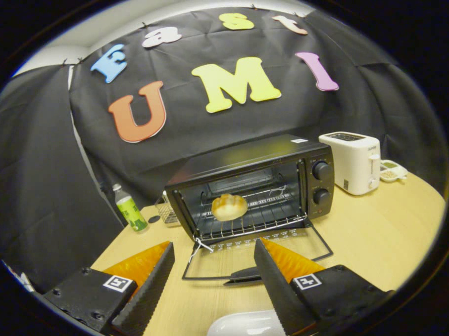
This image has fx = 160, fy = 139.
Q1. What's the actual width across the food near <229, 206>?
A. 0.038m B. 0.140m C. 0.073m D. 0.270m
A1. C

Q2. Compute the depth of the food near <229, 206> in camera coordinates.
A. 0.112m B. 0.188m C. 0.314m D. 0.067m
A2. C

